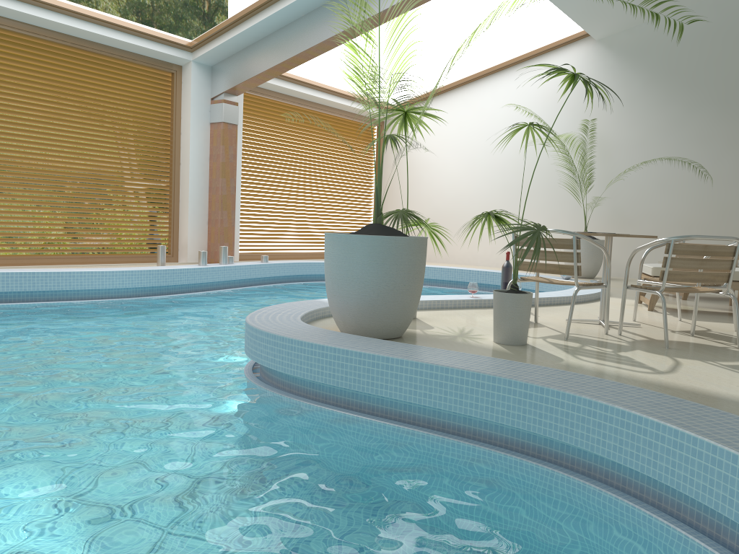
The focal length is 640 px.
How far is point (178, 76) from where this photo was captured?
970 centimetres

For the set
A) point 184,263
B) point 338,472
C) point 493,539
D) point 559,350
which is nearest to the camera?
point 493,539

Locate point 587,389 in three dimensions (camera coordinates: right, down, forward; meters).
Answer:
(0.87, 0.45, 2.57)

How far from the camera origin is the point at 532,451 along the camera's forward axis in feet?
9.09

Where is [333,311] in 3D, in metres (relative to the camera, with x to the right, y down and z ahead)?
(-0.23, 0.22, 4.02)

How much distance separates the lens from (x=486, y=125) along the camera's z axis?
41.4 feet

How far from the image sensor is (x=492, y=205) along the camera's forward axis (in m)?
12.6

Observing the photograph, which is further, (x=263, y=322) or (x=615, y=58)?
(x=615, y=58)

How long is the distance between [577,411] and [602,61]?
10296mm

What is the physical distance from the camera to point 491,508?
2211 millimetres

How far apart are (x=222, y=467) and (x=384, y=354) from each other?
38.0 inches

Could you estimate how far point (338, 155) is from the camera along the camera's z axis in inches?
524

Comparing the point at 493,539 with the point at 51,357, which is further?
the point at 51,357

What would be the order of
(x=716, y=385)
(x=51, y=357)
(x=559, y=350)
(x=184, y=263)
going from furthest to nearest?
1. (x=184, y=263)
2. (x=51, y=357)
3. (x=559, y=350)
4. (x=716, y=385)

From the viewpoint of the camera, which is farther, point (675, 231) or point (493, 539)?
point (675, 231)

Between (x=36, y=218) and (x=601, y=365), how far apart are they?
24.9 feet

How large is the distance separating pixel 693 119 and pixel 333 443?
391 inches

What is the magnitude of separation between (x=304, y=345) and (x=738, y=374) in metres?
2.31

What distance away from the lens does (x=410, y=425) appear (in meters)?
3.08

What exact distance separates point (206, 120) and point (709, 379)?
8437 millimetres

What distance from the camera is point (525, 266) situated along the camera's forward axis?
183 inches

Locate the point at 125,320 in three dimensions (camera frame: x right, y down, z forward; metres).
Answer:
(-2.23, 0.40, 5.85)

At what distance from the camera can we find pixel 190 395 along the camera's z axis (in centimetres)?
346
